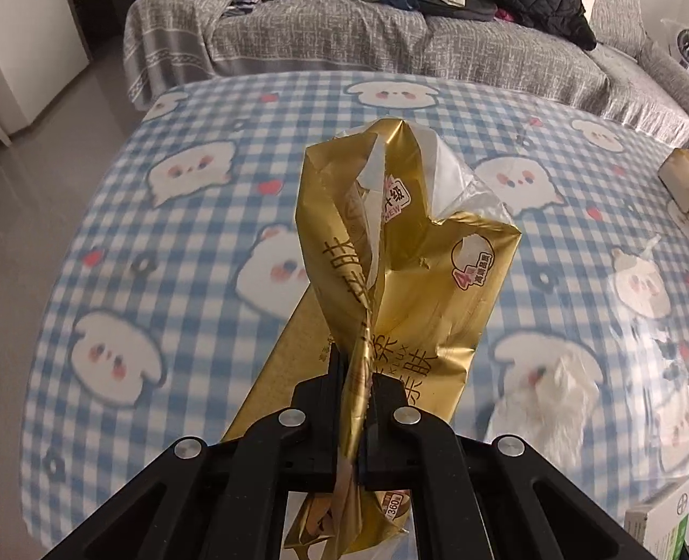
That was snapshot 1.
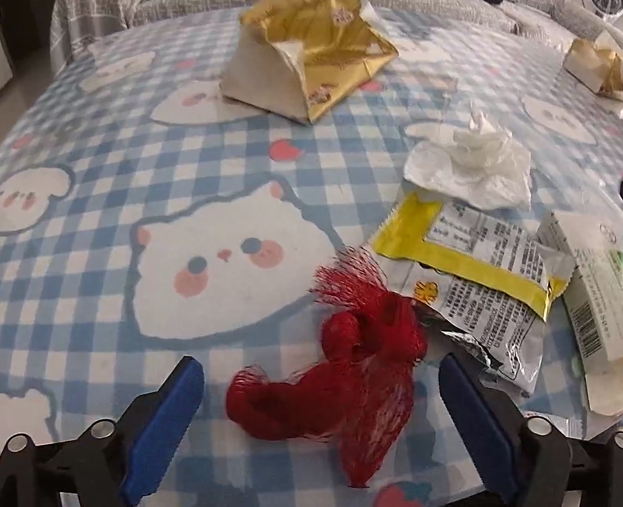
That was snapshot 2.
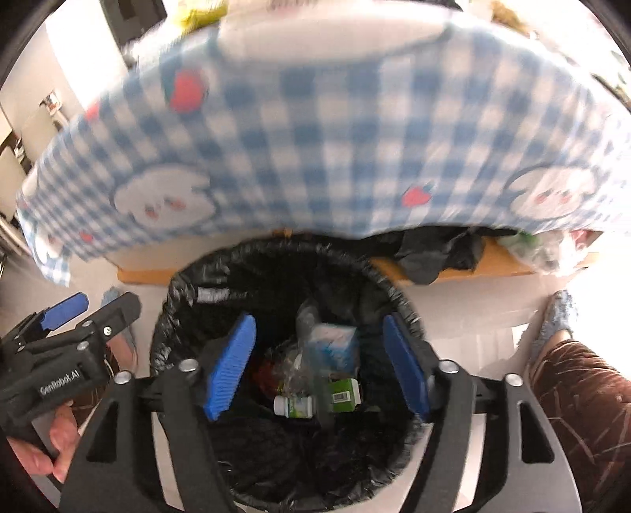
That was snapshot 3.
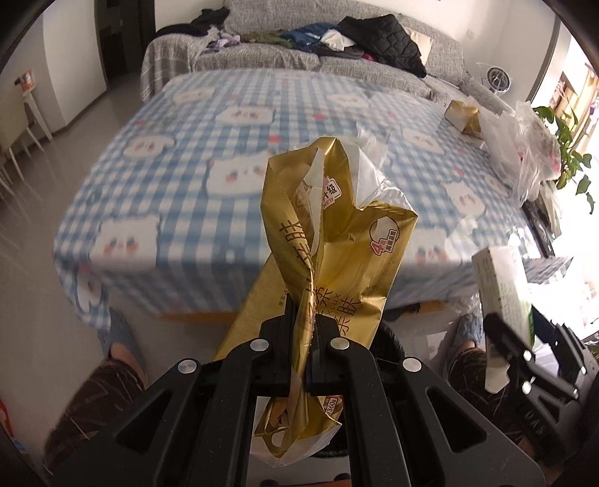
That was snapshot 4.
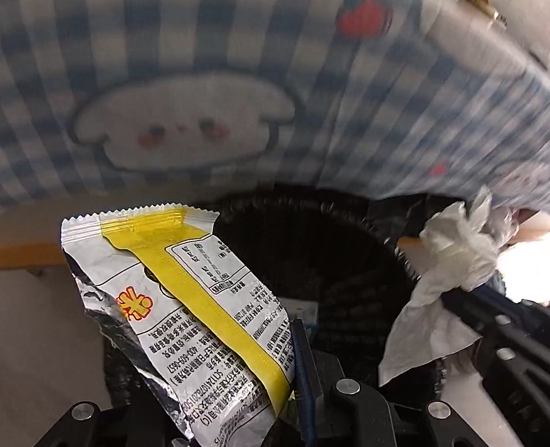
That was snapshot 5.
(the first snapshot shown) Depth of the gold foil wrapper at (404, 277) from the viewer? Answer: 12.6 cm
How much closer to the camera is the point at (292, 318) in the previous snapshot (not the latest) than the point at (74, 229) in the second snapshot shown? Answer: 7.3 cm
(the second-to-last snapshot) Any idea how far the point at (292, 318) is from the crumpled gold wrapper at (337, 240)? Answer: 5.2 cm
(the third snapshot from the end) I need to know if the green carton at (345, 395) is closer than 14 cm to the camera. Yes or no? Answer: no
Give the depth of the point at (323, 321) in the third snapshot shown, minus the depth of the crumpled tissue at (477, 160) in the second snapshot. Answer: 17.4 cm
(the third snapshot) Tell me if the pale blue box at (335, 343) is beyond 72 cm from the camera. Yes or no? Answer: no
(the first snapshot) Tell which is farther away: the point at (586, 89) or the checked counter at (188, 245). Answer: the point at (586, 89)
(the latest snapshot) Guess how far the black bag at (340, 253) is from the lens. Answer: 30.1 cm
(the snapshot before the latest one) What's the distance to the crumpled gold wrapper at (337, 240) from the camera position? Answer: 12.6 cm
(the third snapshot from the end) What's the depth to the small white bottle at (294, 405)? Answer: 35.4 cm
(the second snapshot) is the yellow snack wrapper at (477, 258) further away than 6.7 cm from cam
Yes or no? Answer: yes
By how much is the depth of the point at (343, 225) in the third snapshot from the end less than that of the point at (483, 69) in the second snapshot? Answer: 12.8 cm
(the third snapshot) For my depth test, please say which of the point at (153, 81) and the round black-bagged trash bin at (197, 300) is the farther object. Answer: the round black-bagged trash bin at (197, 300)
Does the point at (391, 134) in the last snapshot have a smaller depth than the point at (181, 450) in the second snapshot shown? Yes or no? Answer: no
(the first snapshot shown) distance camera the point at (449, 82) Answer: 39.5 cm
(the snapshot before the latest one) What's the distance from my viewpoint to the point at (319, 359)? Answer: 7.3 cm
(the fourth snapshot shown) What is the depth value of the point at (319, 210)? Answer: 9.4 cm
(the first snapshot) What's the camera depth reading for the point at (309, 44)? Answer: 73.7 cm
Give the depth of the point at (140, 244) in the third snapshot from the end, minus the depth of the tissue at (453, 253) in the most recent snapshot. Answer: 7.8 cm
